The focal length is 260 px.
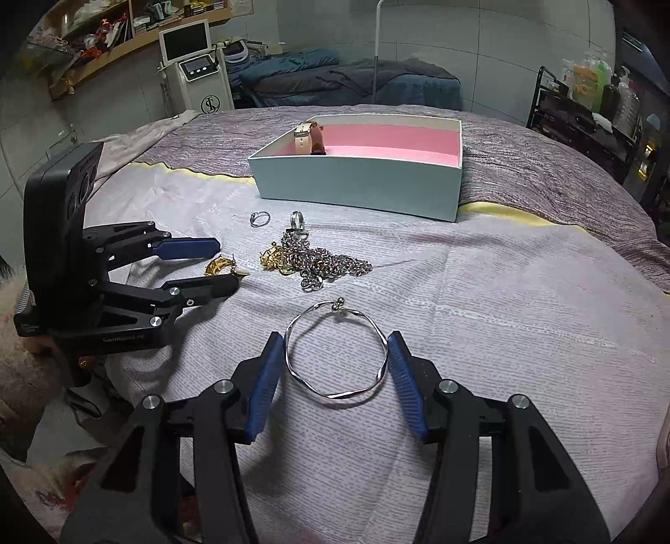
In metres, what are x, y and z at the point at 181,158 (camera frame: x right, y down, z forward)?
(-0.319, -0.233, 0.431)

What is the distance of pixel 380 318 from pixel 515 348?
0.263 feet

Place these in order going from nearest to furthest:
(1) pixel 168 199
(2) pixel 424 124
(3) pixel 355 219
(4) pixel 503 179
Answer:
(3) pixel 355 219, (4) pixel 503 179, (2) pixel 424 124, (1) pixel 168 199

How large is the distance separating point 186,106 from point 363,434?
71.48 inches

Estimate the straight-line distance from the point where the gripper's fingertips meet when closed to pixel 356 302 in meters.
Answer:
0.029

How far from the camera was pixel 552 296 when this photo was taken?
0.125 metres

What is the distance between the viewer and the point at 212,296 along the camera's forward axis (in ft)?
0.541

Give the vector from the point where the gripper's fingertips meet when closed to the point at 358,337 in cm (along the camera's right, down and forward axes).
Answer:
(1.2, 0.0, 0.5)

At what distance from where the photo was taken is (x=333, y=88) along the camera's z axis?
91.5 centimetres

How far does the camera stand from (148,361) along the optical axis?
0.459ft

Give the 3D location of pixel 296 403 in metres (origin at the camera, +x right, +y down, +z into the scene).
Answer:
(-0.019, 0.066, 0.114)

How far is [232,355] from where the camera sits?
0.452 ft

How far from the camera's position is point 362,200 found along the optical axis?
217 millimetres

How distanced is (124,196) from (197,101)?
136.9 cm

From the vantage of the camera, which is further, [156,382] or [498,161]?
[498,161]

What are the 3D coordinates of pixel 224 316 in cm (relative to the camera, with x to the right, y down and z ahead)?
(-7.3, 3.1, 15.8)

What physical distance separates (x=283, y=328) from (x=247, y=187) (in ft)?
0.707

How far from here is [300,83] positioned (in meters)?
1.106

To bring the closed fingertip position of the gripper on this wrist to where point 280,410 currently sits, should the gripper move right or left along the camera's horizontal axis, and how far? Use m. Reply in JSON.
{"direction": "left", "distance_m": 0.028}

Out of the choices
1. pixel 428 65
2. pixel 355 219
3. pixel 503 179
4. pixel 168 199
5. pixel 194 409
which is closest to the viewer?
pixel 194 409

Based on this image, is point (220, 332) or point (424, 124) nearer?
point (220, 332)

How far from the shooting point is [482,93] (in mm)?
973

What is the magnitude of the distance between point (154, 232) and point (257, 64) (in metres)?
1.906

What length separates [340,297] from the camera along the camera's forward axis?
5.99 inches

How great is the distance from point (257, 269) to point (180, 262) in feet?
0.287

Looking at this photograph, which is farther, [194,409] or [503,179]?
[503,179]

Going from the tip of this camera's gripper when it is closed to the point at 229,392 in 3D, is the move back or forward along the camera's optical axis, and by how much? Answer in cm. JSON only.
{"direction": "back", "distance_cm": 5.7}
